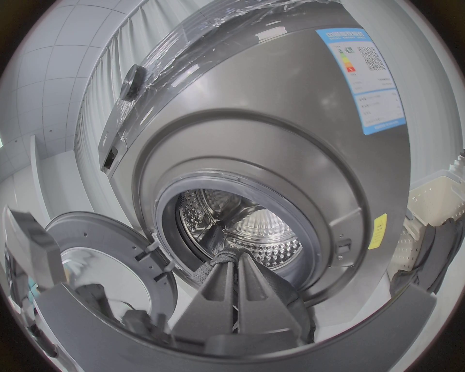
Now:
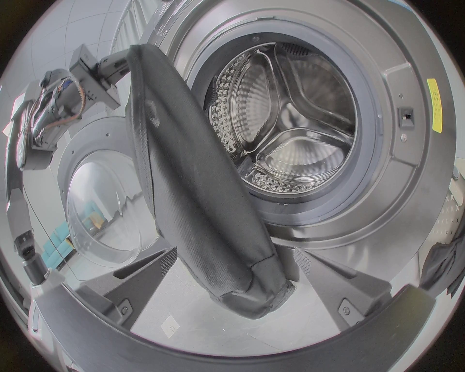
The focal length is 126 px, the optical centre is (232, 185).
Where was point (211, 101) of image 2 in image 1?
[182, 203]
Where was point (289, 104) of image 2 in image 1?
hidden
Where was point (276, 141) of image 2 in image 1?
[242, 212]
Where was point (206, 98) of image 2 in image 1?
[178, 202]
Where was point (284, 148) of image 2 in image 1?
[250, 218]
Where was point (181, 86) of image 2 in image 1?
moved
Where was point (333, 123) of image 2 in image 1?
hidden
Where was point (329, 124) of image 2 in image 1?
hidden
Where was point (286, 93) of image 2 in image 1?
hidden
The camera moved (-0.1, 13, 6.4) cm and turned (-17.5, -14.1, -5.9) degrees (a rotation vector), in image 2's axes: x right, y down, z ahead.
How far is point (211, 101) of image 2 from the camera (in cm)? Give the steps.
In image 1: (182, 203)
Lens distortion: too large to triangulate
Estimated depth ~ 24.2 cm
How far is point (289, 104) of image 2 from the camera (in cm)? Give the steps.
In image 1: hidden, so can't triangulate
Estimated depth ~ 33.3 cm
